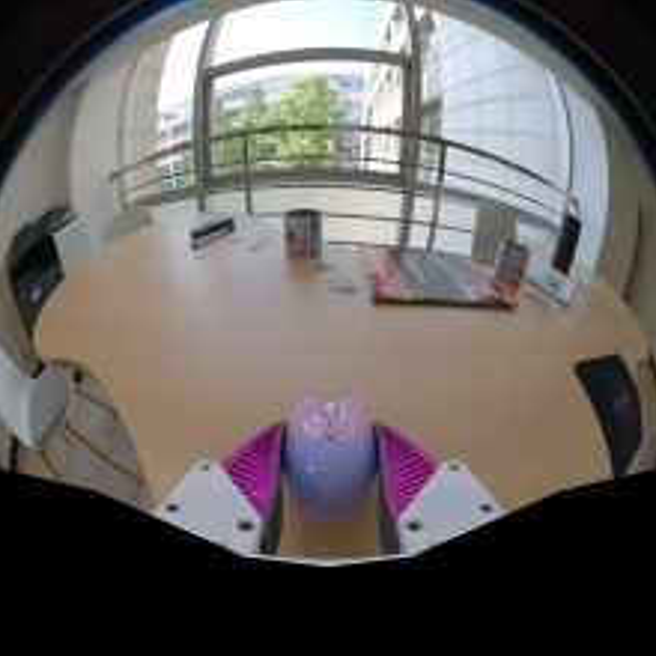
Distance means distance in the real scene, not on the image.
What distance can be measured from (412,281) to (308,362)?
24.1 cm

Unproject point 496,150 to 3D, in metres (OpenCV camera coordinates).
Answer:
(1.275, -1.350, 1.278)

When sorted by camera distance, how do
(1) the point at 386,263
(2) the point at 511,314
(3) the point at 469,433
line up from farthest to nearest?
(1) the point at 386,263 → (2) the point at 511,314 → (3) the point at 469,433

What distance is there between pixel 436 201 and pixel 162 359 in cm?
183.1

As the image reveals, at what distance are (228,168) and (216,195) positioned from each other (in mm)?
233

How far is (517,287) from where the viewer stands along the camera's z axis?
44.8 cm

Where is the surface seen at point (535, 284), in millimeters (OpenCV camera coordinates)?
(492, -104, 464)

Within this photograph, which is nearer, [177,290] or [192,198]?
[177,290]

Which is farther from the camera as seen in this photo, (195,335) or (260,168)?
(260,168)

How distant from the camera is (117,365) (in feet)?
0.849

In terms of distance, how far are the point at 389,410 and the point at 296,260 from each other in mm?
345

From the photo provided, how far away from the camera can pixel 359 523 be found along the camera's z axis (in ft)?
0.494

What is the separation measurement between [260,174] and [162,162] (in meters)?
0.916

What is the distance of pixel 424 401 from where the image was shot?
9.51 inches

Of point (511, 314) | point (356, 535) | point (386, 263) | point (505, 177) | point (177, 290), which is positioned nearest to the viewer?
point (356, 535)

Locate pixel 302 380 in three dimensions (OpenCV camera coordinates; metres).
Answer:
(-0.026, 0.053, 0.262)

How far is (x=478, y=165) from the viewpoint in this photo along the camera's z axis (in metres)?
1.345

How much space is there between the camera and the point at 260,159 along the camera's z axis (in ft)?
4.854

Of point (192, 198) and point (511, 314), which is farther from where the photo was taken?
point (192, 198)

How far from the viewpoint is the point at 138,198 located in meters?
1.616

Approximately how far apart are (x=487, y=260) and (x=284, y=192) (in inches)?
55.01

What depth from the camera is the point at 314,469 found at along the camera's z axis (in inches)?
4.61

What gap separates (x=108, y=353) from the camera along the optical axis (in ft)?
0.899
